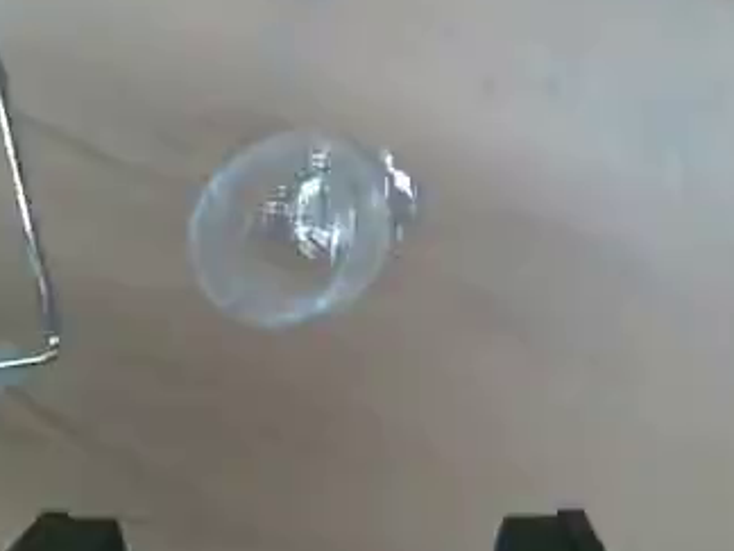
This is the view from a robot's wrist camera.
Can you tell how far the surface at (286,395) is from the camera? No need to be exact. Roughly 54 centimeters
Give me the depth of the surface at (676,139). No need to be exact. Roughly 48 centimeters
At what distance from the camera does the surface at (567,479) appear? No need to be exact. Roughly 53 centimeters
